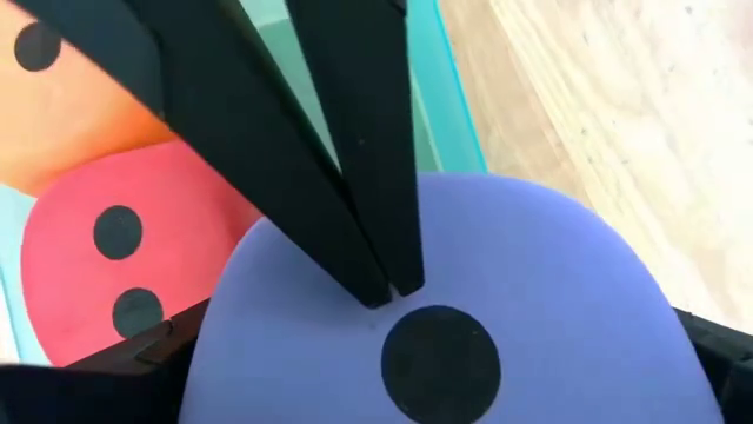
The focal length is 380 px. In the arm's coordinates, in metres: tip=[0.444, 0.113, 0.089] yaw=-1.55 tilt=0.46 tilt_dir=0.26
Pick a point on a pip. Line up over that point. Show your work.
Pip: pixel (441, 359)
Where the gripper would land: (414, 282)
Error right in the picture ≈ 0.006 m
Error up in the picture ≈ -0.009 m
Picture right, in the arm's axes = (cos(yaw), sin(yaw)) = (cos(-1.55), sin(-1.55)) = (0.021, -1.000)
Picture up, in the arm's axes = (-sin(yaw), cos(yaw)) = (1.000, 0.021)
Move = error right × picture right + error up × picture up = 0.006 × (0.021, -1.000) + (-0.009) × (1.000, 0.021) = (-0.009, -0.006) m
New position = tip + move = (0.444, 0.113) + (-0.009, -0.006) = (0.435, 0.107) m
Distance to move = √((-0.009)² + (-0.006)²) = 0.011 m
Lined up already (within 0.02 m)? 0.011 < 0.02, so yes
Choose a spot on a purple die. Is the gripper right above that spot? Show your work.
Purple die: pixel (470, 271)
Where the gripper would land: (414, 282)
Error right in the picture ≈ 0.011 m
Error up in the picture ≈ 0.006 m
Picture right, in the arm's axes = (cos(yaw), sin(yaw)) = (cos(-1.55), sin(-1.55)) = (0.021, -1.000)
Picture up, in the arm's axes = (-sin(yaw), cos(yaw)) = (1.000, 0.021)
Move = error right × picture right + error up × picture up = 0.011 × (0.021, -1.000) + 0.006 × (1.000, 0.021) = (0.006, -0.011) m
New position = tip + move = (0.444, 0.113) + (0.006, -0.011) = (0.450, 0.102) m
Distance to move = √(0.006² + (-0.011)²) = 0.013 m
Lined up (within 0.02 m)? 0.013 < 0.02, so yes
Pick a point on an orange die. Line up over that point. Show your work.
Orange die: pixel (66, 112)
Where the gripper would land: (414, 282)
Error right in the picture ≈ -0.119 m
Error up in the picture ≈ 0.057 m
Picture right, in the arm's axes = (cos(yaw), sin(yaw)) = (cos(-1.55), sin(-1.55)) = (0.021, -1.000)
Picture up, in the arm's axes = (-sin(yaw), cos(yaw)) = (1.000, 0.021)
Move = error right × picture right + error up × picture up = -0.119 × (0.021, -1.000) + 0.057 × (1.000, 0.021) = (0.055, 0.120) m
New position = tip + move = (0.444, 0.113) + (0.055, 0.120) = (0.499, 0.233) m
Distance to move = √(0.055² + 0.120²) = 0.132 m
Lined up already (within 0.02 m)? 0.132 ≥ 0.02, so no
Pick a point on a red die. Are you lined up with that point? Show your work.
Red die: pixel (112, 252)
Where the gripper would land: (414, 282)
Error right in the picture ≈ -0.104 m
Error up in the picture ≈ 0.009 m
Picture right, in the arm's axes = (cos(yaw), sin(yaw)) = (cos(-1.55), sin(-1.55)) = (0.021, -1.000)
Picture up, in the arm's axes = (-sin(yaw), cos(yaw)) = (1.000, 0.021)
Move = error right × picture right + error up × picture up = -0.104 × (0.021, -1.000) + 0.009 × (1.000, 0.021) = (0.007, 0.104) m
New position = tip + move = (0.444, 0.113) + (0.007, 0.104) = (0.451, 0.217) m
Distance to move = √(0.007² + 0.104²) = 0.104 m
Lined up (within 0.02 m)? 0.104 ≥ 0.02, so no
